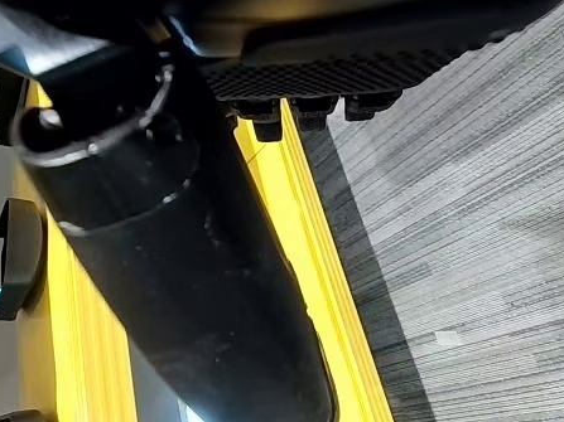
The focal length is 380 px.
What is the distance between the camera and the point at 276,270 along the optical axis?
0.243ft

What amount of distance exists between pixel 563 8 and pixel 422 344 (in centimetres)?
65.8

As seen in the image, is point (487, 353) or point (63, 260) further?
point (487, 353)

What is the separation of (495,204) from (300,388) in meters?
0.746

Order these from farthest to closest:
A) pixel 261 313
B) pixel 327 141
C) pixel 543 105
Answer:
pixel 327 141, pixel 543 105, pixel 261 313

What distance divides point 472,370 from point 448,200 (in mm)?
333

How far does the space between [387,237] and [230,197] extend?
85.7 cm

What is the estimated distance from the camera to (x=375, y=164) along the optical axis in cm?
92.2

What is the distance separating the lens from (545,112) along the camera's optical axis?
2.198 feet

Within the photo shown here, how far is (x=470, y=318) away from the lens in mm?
729

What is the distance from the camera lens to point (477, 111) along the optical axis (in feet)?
2.480

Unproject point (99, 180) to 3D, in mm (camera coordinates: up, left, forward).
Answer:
(4, 26, 55)

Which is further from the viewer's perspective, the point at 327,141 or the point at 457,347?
the point at 327,141

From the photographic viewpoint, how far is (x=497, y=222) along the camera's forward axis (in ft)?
2.326

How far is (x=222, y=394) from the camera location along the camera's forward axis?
78 millimetres

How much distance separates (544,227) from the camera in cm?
65.4

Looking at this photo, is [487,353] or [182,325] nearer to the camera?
[182,325]

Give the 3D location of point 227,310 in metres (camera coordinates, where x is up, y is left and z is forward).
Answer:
(-0.018, 0.010, 0.069)

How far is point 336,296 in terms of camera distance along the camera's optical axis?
2.283ft

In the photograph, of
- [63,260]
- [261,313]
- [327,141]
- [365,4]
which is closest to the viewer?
[365,4]

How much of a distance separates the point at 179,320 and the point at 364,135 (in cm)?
93.9

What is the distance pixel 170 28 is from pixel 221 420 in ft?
0.255

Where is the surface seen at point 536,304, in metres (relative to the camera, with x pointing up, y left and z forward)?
(-0.159, -0.436, 0.651)
